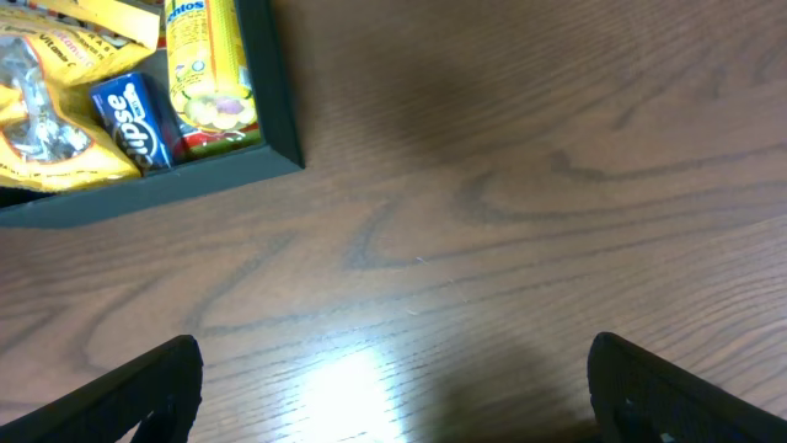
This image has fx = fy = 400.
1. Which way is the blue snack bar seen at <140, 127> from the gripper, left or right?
left
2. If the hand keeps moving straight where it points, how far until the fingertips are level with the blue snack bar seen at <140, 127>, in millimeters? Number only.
197
